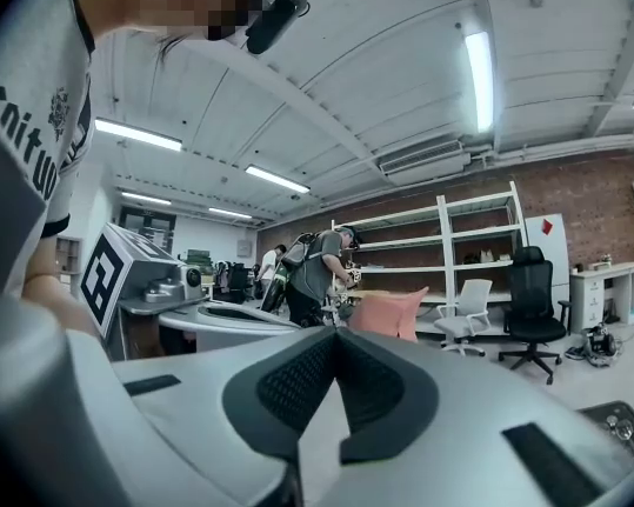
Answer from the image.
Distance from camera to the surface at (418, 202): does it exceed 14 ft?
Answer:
no
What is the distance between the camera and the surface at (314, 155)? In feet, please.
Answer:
About 8.3 ft.
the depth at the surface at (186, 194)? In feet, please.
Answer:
Close to 12.4 ft.
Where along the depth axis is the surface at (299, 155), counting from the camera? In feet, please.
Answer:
It's 8.3 ft away.
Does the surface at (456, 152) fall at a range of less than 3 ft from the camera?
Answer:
no
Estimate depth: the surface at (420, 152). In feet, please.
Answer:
Roughly 6.4 ft.
